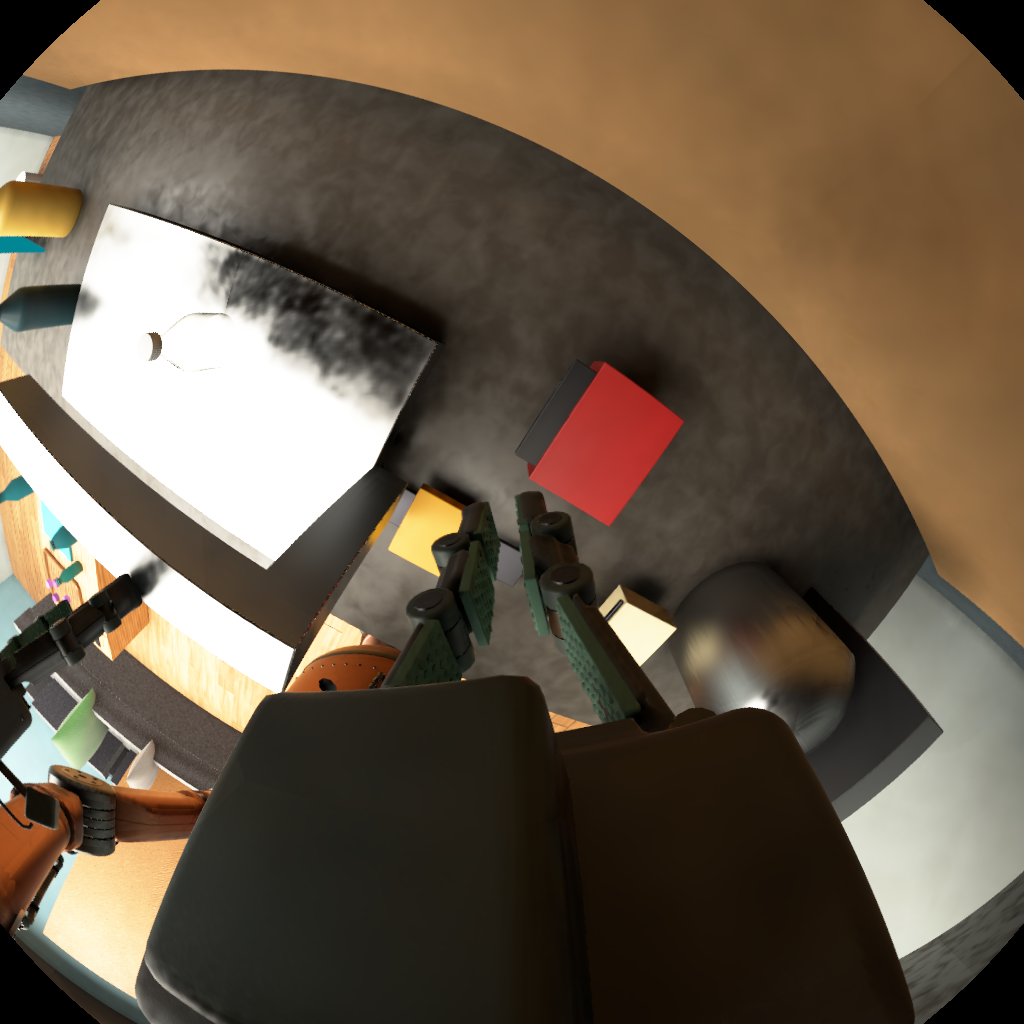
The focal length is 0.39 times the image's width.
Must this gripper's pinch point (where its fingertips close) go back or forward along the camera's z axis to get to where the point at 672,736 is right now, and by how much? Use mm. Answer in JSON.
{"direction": "back", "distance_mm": 130}

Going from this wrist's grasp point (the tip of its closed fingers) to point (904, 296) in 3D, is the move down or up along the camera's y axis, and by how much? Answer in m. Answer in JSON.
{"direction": "up", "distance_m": 0.181}

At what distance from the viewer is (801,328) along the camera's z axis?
351 mm

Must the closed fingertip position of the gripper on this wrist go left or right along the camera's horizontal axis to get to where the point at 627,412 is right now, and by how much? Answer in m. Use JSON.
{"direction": "right", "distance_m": 0.133}

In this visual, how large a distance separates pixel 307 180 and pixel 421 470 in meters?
0.481

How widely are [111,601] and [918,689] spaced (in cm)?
188.0

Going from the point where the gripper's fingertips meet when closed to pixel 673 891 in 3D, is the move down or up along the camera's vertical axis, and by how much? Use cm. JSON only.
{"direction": "down", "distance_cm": 2.5}

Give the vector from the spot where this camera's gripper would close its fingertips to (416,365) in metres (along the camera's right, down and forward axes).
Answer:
(-0.110, -0.183, 0.262)

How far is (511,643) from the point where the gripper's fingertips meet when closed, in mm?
541

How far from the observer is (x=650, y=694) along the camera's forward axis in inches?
2.92

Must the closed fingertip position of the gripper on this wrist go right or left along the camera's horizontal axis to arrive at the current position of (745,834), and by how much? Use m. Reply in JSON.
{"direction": "right", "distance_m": 0.026}

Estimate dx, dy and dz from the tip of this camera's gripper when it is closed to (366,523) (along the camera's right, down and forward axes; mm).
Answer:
(-137, -1, 189)

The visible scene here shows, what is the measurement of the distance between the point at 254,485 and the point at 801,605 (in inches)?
32.98

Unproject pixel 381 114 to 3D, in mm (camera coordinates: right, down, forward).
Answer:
(-185, -562, 334)

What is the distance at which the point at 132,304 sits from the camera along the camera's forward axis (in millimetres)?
363

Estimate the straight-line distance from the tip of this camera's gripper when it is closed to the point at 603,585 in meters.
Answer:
0.485

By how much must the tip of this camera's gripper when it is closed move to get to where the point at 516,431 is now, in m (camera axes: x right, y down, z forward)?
(0.008, -0.120, 0.353)

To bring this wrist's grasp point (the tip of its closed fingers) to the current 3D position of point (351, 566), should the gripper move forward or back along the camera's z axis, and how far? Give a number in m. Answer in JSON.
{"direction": "forward", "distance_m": 0.140}

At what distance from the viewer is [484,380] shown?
498 millimetres

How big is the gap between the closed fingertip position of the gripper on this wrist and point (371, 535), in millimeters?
225
